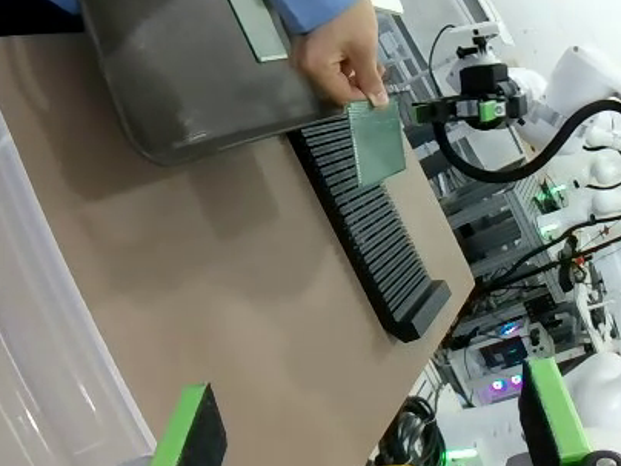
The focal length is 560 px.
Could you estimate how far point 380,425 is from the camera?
71.3cm

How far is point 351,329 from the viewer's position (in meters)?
0.743

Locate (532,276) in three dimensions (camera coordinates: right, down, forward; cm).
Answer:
(104.8, 20.7, 249.0)

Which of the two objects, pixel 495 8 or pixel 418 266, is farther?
pixel 495 8

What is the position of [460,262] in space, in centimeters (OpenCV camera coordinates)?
(31.2, 6.2, 113.4)

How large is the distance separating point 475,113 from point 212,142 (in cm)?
36.2

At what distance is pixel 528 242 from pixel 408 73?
1815mm

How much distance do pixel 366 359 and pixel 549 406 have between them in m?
0.637

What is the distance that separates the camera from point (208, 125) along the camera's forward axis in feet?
1.886

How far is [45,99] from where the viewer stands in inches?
18.94

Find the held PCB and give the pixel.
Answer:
[380,139]

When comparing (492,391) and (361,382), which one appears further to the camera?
(492,391)

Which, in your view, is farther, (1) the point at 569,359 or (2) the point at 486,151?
(2) the point at 486,151

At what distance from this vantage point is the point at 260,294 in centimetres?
63.3

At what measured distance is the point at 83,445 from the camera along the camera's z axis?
1.216 ft

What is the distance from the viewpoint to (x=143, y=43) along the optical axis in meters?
0.537

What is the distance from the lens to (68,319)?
0.337 m

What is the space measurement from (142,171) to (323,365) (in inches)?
12.38
